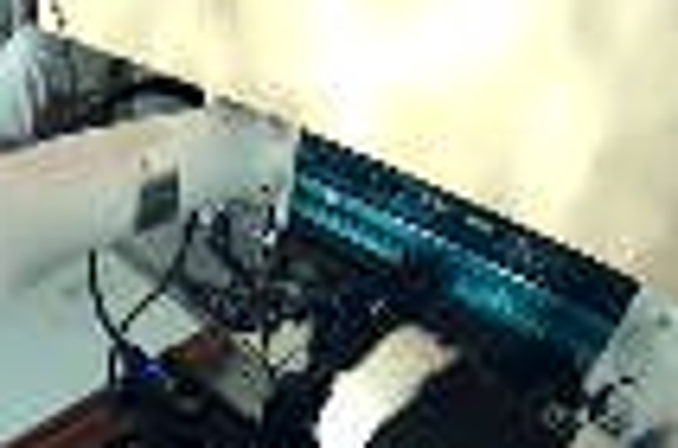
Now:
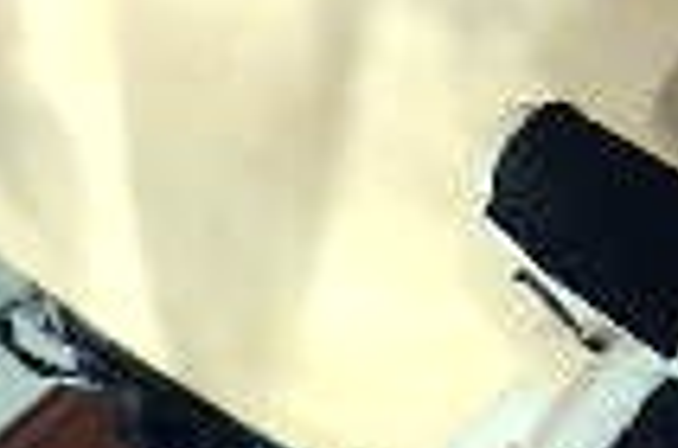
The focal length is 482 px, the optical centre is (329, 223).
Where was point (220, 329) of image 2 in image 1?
[539, 137]
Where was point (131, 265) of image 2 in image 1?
[470, 99]
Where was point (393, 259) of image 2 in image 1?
[675, 66]
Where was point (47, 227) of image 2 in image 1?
[384, 82]
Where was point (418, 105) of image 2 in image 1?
out of view
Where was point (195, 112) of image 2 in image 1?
out of view
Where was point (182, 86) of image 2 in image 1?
out of view
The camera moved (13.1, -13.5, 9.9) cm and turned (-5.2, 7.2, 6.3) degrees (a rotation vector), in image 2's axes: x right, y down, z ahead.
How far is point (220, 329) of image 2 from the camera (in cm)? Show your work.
In image 1: (539, 137)
Lens distortion: too large to triangulate
Depth ≈ 19.2 cm
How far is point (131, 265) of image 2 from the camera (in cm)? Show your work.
In image 1: (470, 99)
Lens distortion: too large to triangulate
Depth ≈ 20.4 cm
